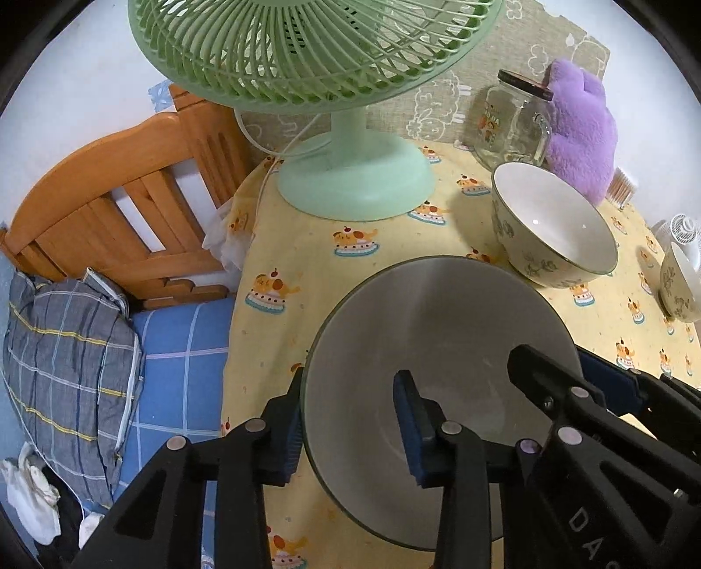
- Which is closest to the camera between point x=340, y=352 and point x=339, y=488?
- Point x=339, y=488
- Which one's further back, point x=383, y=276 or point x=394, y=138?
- Point x=394, y=138
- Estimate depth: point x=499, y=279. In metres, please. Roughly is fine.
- Approximately 0.12 m
